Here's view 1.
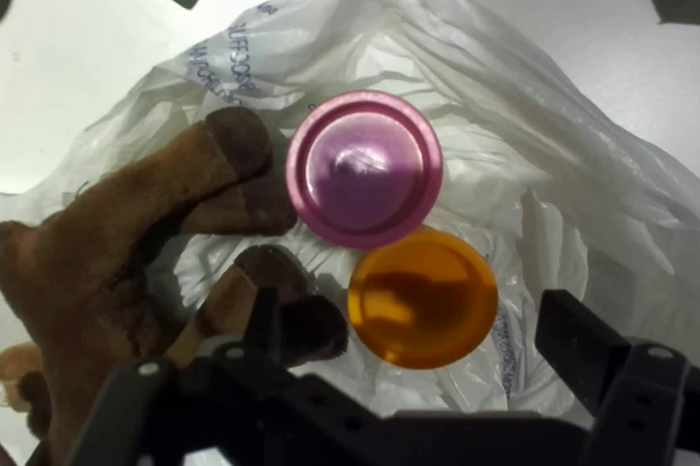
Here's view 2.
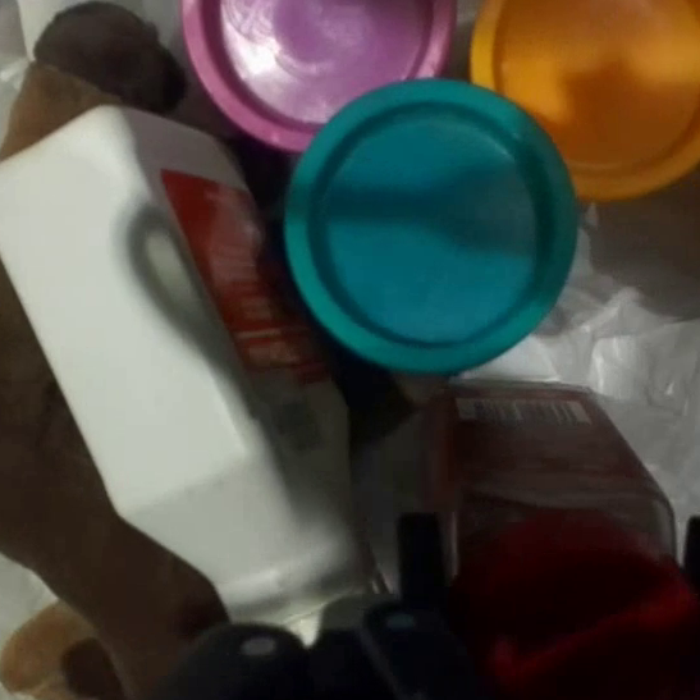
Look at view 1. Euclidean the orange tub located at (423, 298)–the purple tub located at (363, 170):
5.2 centimetres
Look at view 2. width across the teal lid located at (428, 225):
4.9 centimetres
